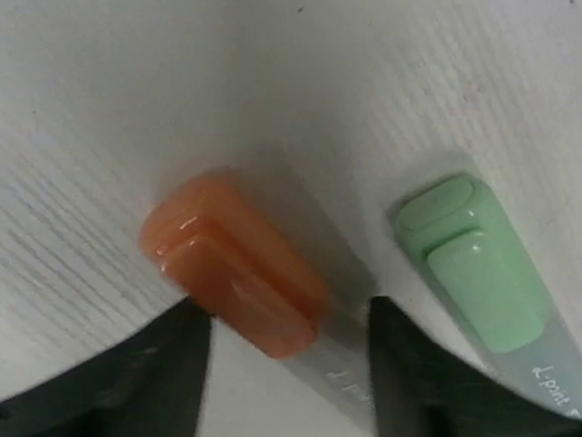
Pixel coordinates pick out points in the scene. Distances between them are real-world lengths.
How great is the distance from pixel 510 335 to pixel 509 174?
40 millimetres

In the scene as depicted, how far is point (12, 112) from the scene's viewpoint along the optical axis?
117mm

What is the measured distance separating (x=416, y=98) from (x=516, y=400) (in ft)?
0.210

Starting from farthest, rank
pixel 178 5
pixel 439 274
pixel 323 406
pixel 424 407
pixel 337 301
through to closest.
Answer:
1. pixel 323 406
2. pixel 337 301
3. pixel 439 274
4. pixel 178 5
5. pixel 424 407

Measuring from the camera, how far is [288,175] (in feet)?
0.422

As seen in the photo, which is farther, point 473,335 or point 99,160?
point 473,335

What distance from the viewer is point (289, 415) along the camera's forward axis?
6.98 inches

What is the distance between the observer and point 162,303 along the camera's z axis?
0.148m

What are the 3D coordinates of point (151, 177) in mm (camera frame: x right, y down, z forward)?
(-30, -9, 127)

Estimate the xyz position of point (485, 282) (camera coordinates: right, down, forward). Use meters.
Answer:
(0.045, 0.015, 0.132)

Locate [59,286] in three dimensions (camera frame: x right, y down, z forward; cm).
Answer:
(-5.6, 1.7, 14.3)

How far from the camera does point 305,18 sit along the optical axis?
109 millimetres

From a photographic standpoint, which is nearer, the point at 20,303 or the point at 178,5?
the point at 178,5

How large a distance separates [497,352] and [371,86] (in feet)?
0.248

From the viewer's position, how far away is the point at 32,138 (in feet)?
0.394

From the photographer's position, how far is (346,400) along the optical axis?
17.5 cm

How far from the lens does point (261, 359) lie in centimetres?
16.2

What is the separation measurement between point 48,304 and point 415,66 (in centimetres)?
10.4

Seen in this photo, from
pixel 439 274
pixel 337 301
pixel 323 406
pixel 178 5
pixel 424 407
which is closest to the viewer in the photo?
pixel 424 407

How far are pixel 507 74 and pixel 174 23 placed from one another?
6.6cm

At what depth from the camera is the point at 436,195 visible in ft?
0.431

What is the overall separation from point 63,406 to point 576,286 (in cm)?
13.1

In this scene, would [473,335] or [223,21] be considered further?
[473,335]
